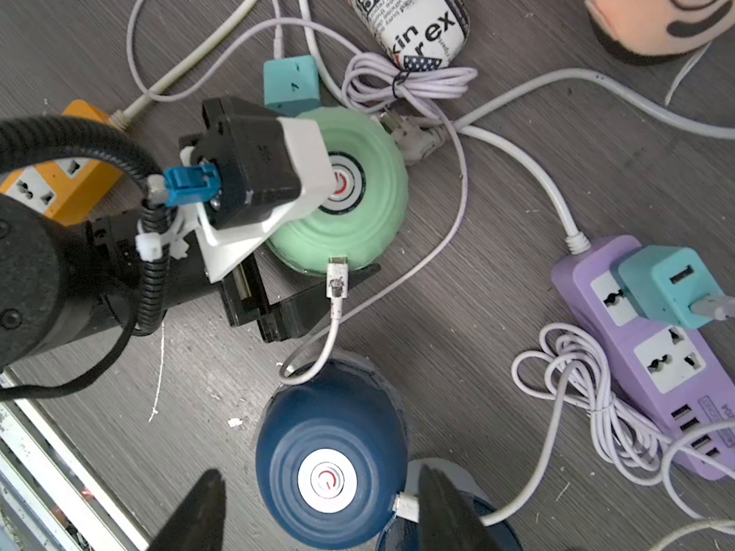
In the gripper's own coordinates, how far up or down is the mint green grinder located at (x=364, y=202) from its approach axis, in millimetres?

Up by 26 mm

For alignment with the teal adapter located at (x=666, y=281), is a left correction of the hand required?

Nope

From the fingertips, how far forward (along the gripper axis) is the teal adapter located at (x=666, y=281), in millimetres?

131 mm

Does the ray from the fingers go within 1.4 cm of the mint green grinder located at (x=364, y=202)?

Nope

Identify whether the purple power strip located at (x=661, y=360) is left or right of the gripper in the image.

Right

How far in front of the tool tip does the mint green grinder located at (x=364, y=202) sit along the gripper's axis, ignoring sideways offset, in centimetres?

13 cm

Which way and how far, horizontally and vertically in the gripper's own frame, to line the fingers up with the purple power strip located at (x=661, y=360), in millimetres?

Right by 220 mm / down by 81 mm

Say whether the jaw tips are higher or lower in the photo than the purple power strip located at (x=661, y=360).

Lower

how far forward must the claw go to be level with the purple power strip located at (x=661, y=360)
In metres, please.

0.15 m

